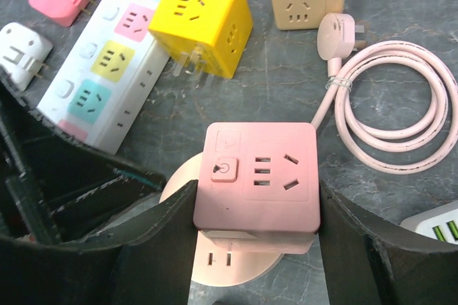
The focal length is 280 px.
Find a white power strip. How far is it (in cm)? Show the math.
Pixel: (96, 95)
Edges: (75, 44), (151, 88)
Apparent span = √((151 - 75)² + (88 - 44)²) = 88 px
Physical span ≈ 8.2 cm
Depth = focal length × physical span / apparent span = 280 × 8.2 / 88 = 26.1 cm
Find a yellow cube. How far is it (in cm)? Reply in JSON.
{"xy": [199, 28], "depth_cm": 20.4}
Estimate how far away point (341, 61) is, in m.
0.239
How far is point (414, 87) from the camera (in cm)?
22.8
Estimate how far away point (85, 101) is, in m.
0.243
